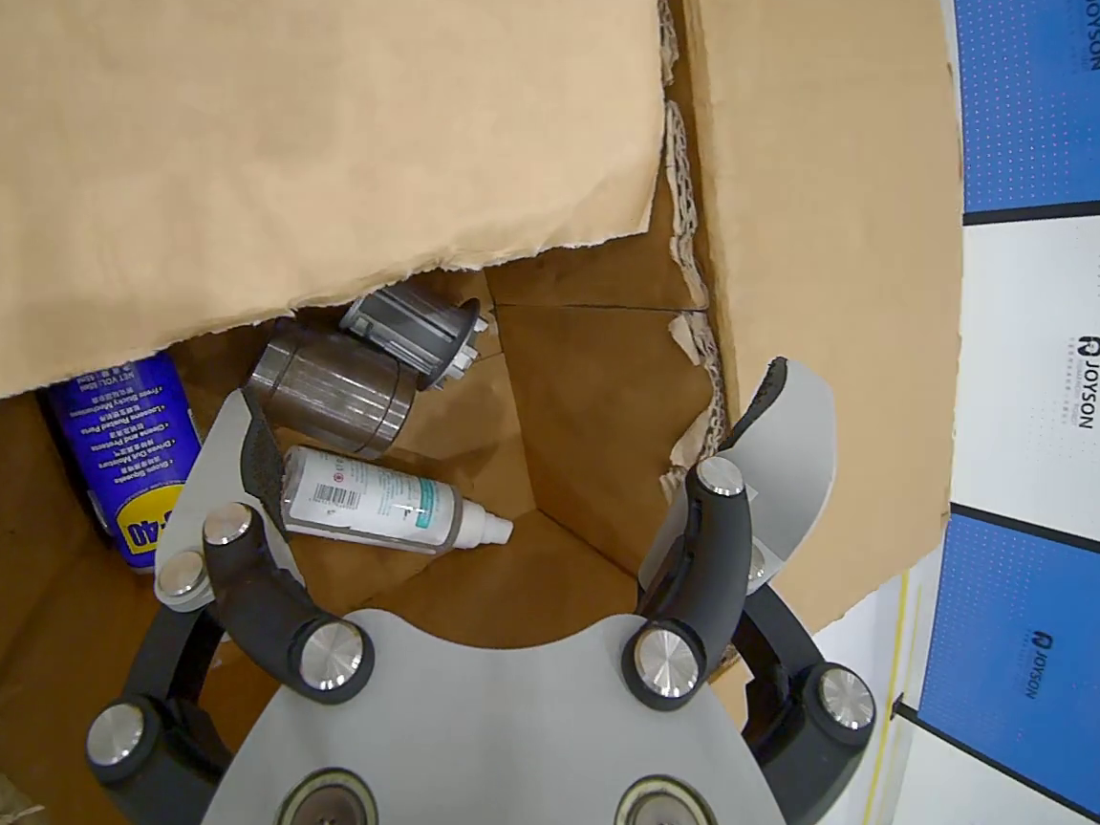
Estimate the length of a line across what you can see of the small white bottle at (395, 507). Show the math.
Actual size ≈ 3.8 cm
Endpoints: (389, 548), (402, 472)
Size in the image = √((402 - 389)² + (548 - 472)²) = 77 px
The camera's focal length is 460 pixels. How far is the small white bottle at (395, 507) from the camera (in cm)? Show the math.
Depth = focal length × actual size / size in the image = 460 × 3.8 / 77 = 22.7 cm
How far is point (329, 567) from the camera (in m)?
0.27
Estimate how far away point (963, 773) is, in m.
2.24
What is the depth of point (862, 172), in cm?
15.4
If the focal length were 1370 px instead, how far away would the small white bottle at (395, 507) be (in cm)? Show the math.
Depth = focal length × actual size / size in the image = 1370 × 3.8 / 77 = 67.6 cm
